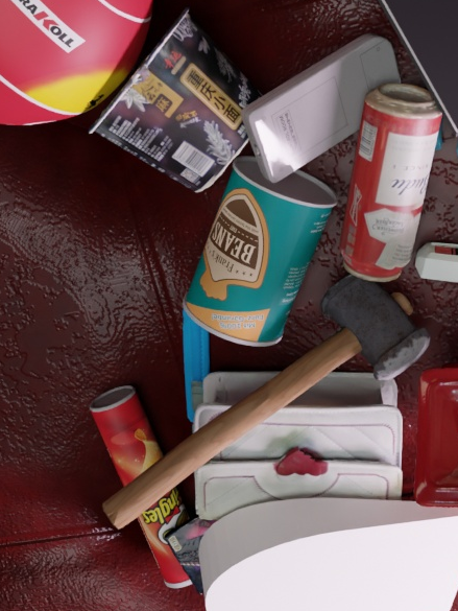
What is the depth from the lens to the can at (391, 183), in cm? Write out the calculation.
Edges: (409, 84), (369, 280)
Actual span parallel to the image plane ≈ 17.6 cm
Apparent span = √((409 - 369)² + (280 - 84)²) = 200 px
Focal length ≈ 960 px
Distance from the camera = focal length · actual span / apparent span = 960 · 17.6 / 200 = 84.5 cm
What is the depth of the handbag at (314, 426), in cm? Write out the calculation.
Edges: (192, 429), (402, 429)
Actual span parallel to the image plane ≈ 20.3 cm
Apparent span = 402 - 192 = 210 px
Distance from the camera = focal length · actual span / apparent span = 960 · 20.3 / 210 = 92.8 cm
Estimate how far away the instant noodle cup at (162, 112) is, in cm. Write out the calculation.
Edges: (189, 10), (92, 133)
Actual span parallel to the image plane ≈ 13.7 cm
Apparent span = √((189 - 92)² + (133 - 10)²) = 157 px
Distance from the camera = focal length · actual span / apparent span = 960 · 13.7 / 157 = 83.8 cm
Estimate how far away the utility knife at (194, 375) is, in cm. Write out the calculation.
Edges: (193, 320), (193, 425)
Actual span parallel to the image plane ≈ 10.8 cm
Apparent span = 425 - 320 = 105 px
Distance from the camera = focal length · actual span / apparent span = 960 · 10.8 / 105 = 98.7 cm
